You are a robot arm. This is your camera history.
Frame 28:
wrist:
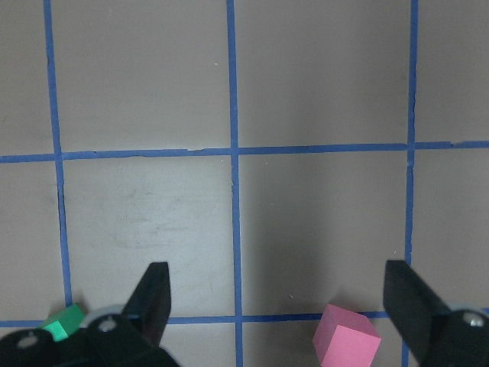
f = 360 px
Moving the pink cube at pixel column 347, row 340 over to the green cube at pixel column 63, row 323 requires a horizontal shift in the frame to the left.
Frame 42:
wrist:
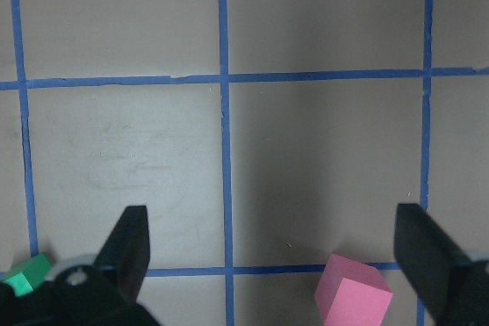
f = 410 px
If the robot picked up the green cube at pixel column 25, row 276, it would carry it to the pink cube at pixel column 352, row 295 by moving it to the right in the frame.
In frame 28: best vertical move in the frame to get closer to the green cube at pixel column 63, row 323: down
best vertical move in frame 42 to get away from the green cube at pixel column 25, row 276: up
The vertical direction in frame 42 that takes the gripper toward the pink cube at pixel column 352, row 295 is down.
